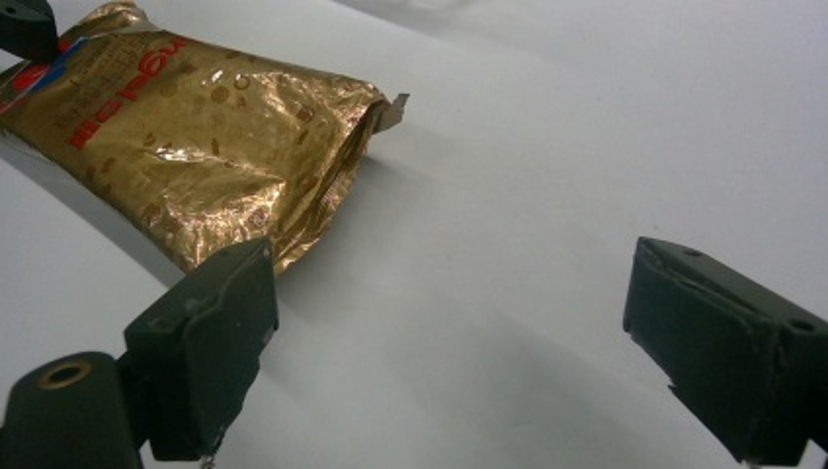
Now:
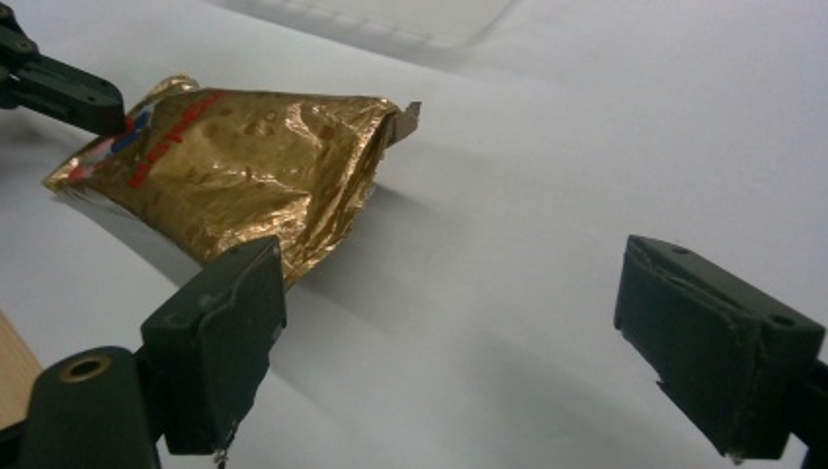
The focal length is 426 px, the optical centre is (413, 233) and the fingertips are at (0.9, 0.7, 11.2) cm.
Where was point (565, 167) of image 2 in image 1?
[545, 143]
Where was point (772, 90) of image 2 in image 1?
[760, 83]
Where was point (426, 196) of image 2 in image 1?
[400, 162]
